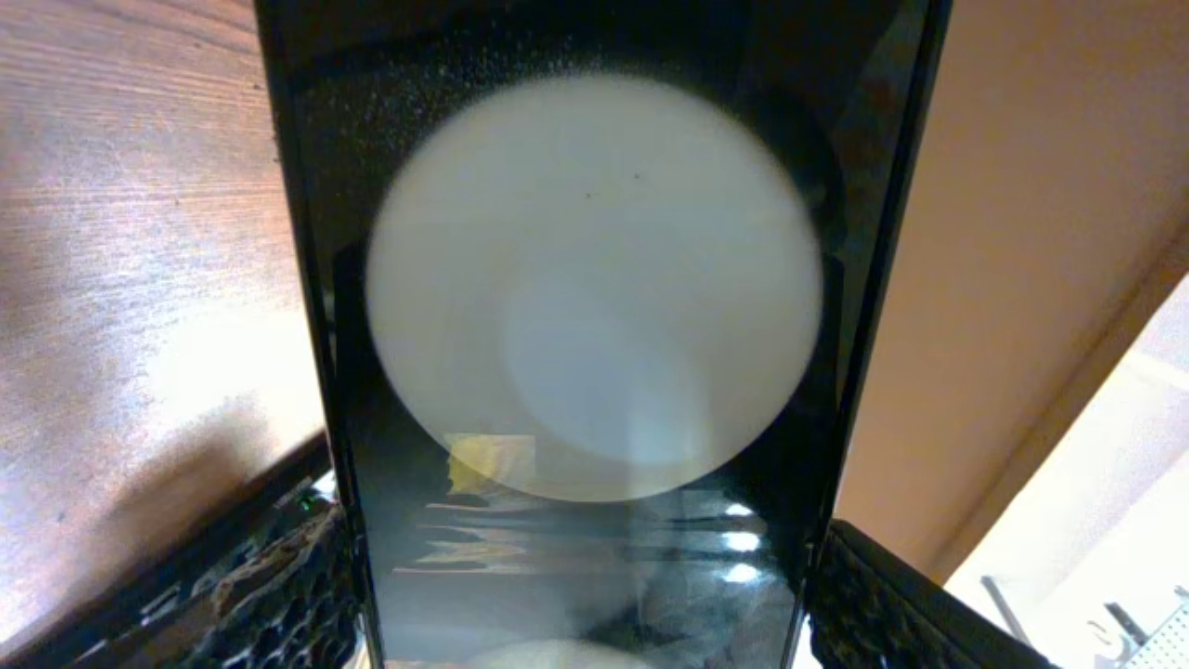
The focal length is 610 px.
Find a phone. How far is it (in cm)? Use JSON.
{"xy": [597, 175], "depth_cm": 7.2}
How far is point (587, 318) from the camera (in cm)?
7.9
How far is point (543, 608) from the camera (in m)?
0.10
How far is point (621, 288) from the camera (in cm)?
7.7
